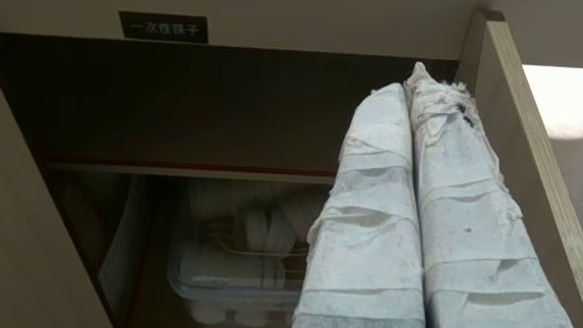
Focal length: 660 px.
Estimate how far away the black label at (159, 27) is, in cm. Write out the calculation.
Physical span ≈ 6.9 cm
Opposite edges: (121, 25), (208, 31)
Span in the image = √((208 − 121)² + (31 − 25)²) = 87 px
Depth = focal length × physical span / span in the image = 660 × 6.9 / 87 = 52.3 cm
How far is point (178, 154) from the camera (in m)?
0.883
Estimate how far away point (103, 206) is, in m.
1.020
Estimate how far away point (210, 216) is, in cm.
103.9
